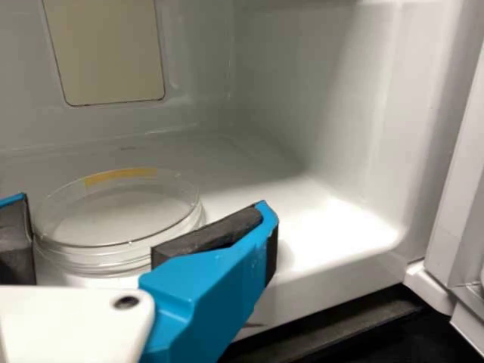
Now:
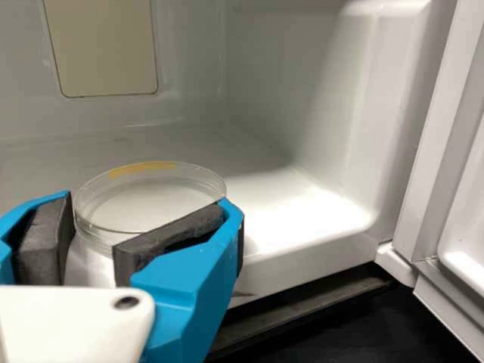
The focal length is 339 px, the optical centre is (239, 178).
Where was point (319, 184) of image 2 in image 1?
[337, 194]
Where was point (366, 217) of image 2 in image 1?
[393, 233]
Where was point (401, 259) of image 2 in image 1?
[436, 283]
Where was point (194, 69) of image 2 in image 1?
[202, 74]
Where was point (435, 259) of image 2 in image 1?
[477, 286]
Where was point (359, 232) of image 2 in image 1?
[385, 251]
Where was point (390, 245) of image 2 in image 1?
[422, 265]
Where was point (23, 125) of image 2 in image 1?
[25, 135]
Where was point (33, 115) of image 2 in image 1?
[36, 125]
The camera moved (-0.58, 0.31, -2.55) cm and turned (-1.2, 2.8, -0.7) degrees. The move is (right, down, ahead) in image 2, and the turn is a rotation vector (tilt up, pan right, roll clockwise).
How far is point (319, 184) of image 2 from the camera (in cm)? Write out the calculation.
Match in image 1: (337, 194)
Lens distortion: small
Corrected for the turn = (337, 194) rotated by (1.2, -2.8, 0.7) degrees = (319, 188)
Parallax in y = 188 - 184 = 4 px, too small to triangulate
Depth by eye ≈ 28.9 cm
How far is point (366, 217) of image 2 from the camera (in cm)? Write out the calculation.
Match in image 1: (393, 233)
Lens distortion: small
Corrected for the turn = (393, 233) rotated by (1.2, -2.8, 0.7) degrees = (372, 226)
Parallax in y = 226 - 217 = 9 px, too small to triangulate
Depth by eye ≈ 24.0 cm
